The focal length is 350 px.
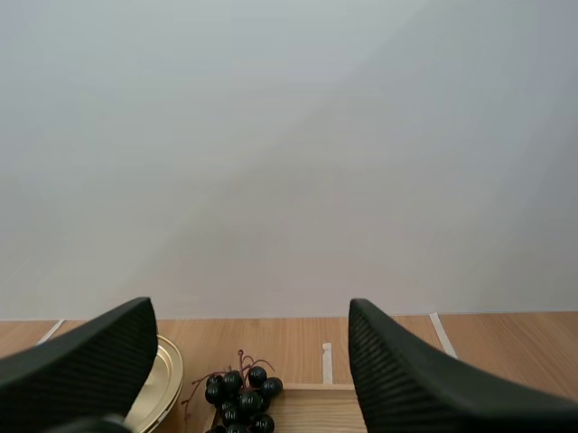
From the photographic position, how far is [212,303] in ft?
1.81

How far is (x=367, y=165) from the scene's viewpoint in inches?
17.41

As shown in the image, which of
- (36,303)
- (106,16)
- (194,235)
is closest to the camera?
(106,16)

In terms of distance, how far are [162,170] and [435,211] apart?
14.44 inches

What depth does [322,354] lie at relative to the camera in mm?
473

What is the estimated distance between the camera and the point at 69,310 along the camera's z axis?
58.0 cm

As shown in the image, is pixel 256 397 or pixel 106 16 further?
pixel 106 16

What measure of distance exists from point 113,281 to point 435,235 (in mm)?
489

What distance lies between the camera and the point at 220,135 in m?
0.44

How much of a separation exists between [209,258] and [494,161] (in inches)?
15.90

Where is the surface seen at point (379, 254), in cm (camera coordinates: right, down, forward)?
(12.5, 4.9, 49.4)

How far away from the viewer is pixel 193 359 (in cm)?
48.6

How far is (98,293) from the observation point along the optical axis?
560mm

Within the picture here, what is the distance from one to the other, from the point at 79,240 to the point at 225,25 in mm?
373

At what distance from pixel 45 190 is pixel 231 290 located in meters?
0.30

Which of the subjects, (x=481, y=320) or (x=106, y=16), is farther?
(x=481, y=320)

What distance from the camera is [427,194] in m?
0.45

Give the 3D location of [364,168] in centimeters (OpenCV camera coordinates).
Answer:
(9.3, -6.6, 44.4)

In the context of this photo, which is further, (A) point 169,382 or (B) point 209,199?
(B) point 209,199

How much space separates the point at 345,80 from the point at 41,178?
1.405 ft

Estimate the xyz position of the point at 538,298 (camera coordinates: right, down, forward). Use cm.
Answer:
(36.0, 11.4, 50.4)

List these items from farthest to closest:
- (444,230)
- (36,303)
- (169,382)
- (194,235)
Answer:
(36,303), (194,235), (444,230), (169,382)

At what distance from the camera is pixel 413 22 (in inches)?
14.74
